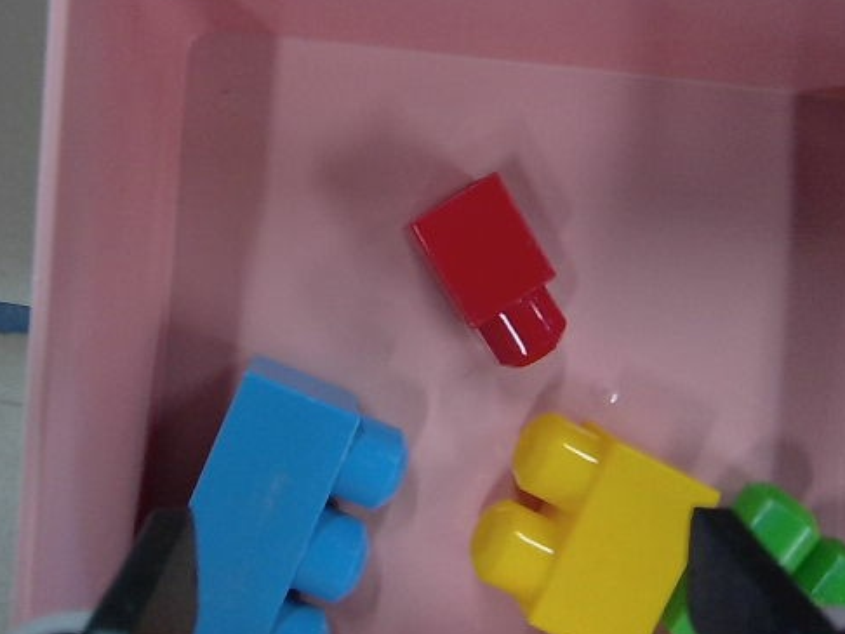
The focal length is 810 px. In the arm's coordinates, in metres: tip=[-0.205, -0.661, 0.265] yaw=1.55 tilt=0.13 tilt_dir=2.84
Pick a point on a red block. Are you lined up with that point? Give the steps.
Red block: pixel (487, 266)
Where the gripper would land: (409, 390)
Error right in the picture ≈ 0.025 m
Error up in the picture ≈ 0.047 m
Picture right, in the arm's axes = (cos(yaw), sin(yaw)) = (cos(1.55), sin(1.55)) = (0.021, 1.000)
Picture up, in the arm's axes = (-sin(yaw), cos(yaw)) = (-1.000, 0.021)
Move = error right · picture right + error up · picture up = 0.025 · (0.021, 1.000) + 0.047 · (-1.000, 0.021) = (-0.046, 0.026) m
New position = tip + move = (-0.205, -0.661) + (-0.046, 0.026) = (-0.251, -0.635) m
Length of the move = √((-0.046)² + 0.026²) = 0.053 m
Lined up (within 0.02 m)? 0.053 ≥ 0.02, so no
